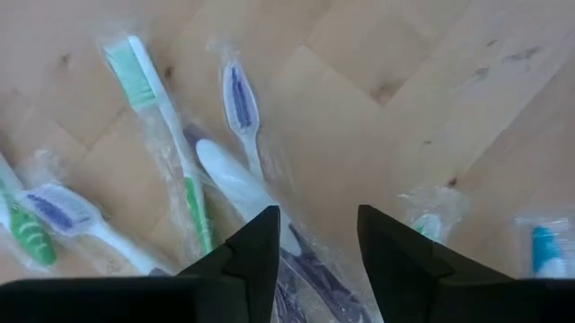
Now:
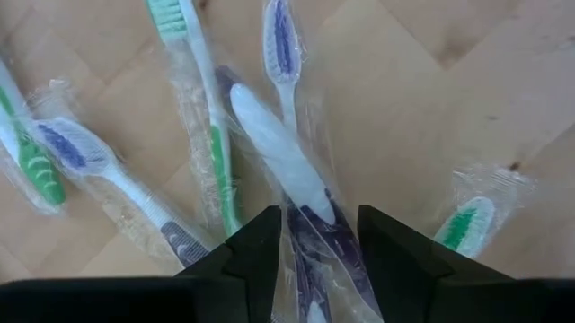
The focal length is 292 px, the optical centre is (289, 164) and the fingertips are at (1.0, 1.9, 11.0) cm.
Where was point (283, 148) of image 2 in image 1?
[250, 192]
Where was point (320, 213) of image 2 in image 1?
[286, 247]
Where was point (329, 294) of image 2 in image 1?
[307, 318]
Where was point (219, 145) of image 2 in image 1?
[193, 195]
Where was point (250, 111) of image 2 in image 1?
[214, 165]
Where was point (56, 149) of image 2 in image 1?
[45, 215]
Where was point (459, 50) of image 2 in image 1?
[391, 89]
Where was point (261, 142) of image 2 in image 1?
[230, 189]
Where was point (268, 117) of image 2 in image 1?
[234, 166]
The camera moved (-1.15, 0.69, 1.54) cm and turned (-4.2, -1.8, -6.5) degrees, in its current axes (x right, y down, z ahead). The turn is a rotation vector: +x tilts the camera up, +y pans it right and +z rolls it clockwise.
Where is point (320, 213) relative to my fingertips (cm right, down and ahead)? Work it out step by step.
Same point in image 1: (286, 247)
Lens distortion: small
Without the rotation = (286, 247) rotated by (4.2, 1.8, 6.5) degrees = (287, 224)
Parallax in x = 287 - 320 = -33 px
Pixels from centre = 287 - 289 = -2 px
Depth = (focal length * move right - pixels from centre * move ahead) / parallax = (292 * (-1.15) - (-2) * 1.54) / (-33) = (-335.8 - (-3.08)) / (-33) = -332.72 / (-33) = 10.1 cm
Right of the camera = (x - centre x) * depth / focal length = (320 - 289) * 10.1 / 292 = 1.1 cm
Down from the camera = (y - centre y) * depth / focal length = (213 - 164) * 10.1 / 292 = 1.7 cm
Offset = (right, down, depth) - fingertips = (1.1, 1.7, 10.1) - (1.0, 1.9, 11.0) = (0.1, -0.2, -0.9) cm
Between the fingers? yes
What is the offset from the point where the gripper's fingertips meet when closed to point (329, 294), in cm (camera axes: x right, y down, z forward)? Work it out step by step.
Same point in image 1: (307, 318)
Lens distortion: small
Without the rotation = (307, 318) rotated by (4.2, 1.8, 6.5) degrees = (300, 293)
Parallax in x = 300 - 329 = -29 px
Pixels from centre = 300 - 289 = 11 px
Depth = (focal length * move right - pixels from centre * move ahead) / parallax = (292 * (-1.15) - 11 * 1.54) / (-29) = (-335.8 - 16.94) / (-29) = -352.74 / (-29) = 12.2 cm
Right of the camera = (x - centre x) * depth / focal length = (329 - 289) * 12.2 / 292 = 1.7 cm
Down from the camera = (y - centre y) * depth / focal length = (294 - 164) * 12.2 / 292 = 5.4 cm
Offset = (right, down, depth) - fingertips = (1.7, 5.4, 12.2) - (1.0, 1.9, 11.0) = (0.7, 3.5, 1.2) cm
Between the fingers? no
